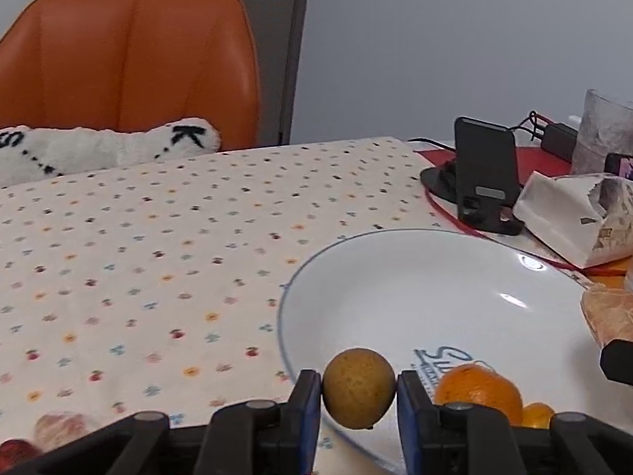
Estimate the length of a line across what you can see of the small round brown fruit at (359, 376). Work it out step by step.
True size ~ 2.4 cm
Edges: (359, 348), (359, 429)
Size in the image = 429 - 348 = 81 px
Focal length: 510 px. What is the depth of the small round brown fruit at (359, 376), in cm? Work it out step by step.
Distance from the camera = focal length * true size / size in the image = 510 * 2.4 / 81 = 15.1 cm
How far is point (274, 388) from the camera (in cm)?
25.6
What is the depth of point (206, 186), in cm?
43.4
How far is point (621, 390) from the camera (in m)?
0.249
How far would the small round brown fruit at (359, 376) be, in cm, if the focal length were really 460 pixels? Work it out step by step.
Distance from the camera = focal length * true size / size in the image = 460 * 2.4 / 81 = 13.6 cm
